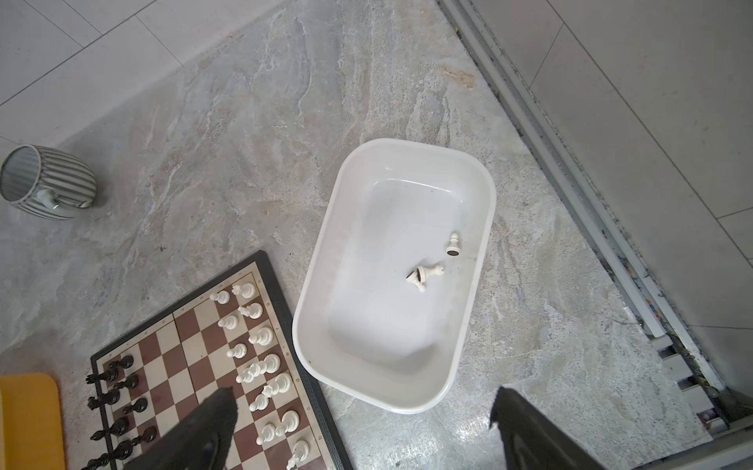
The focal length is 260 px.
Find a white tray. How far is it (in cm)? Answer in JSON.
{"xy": [377, 335], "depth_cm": 31.6}
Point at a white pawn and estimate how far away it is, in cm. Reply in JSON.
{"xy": [236, 353], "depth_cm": 32.3}
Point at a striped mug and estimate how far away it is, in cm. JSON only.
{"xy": [64, 183], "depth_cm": 39.1}
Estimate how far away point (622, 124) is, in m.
0.277
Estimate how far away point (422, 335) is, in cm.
30.4
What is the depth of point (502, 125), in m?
0.330
